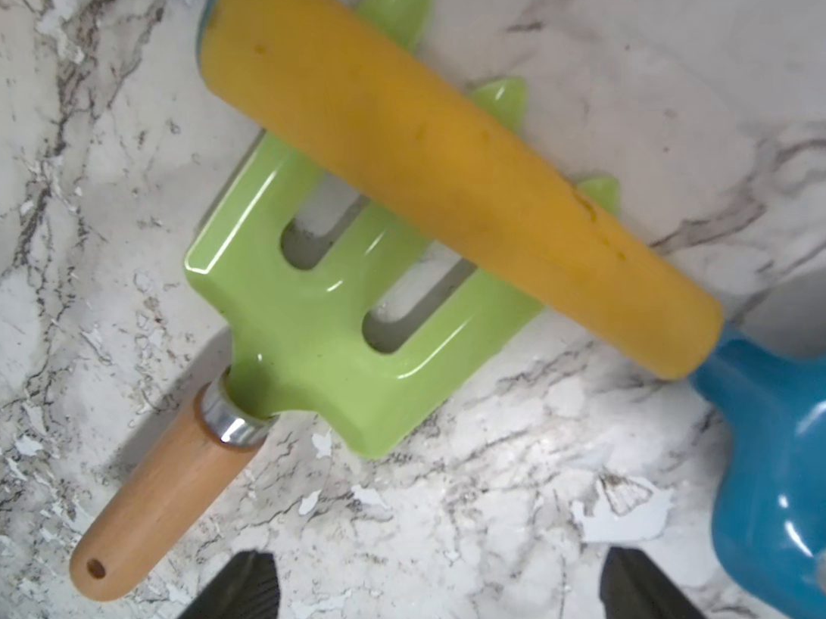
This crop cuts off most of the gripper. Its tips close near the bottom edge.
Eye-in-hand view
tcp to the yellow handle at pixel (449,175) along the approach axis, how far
0.8 in

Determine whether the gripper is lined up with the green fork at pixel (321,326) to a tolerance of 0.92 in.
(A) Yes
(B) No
(B)

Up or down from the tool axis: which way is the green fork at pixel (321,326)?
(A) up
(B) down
(A)

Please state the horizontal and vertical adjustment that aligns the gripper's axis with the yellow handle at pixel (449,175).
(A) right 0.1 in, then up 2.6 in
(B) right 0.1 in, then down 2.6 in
(A)

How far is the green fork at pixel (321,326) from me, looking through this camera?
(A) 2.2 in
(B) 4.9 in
(B)

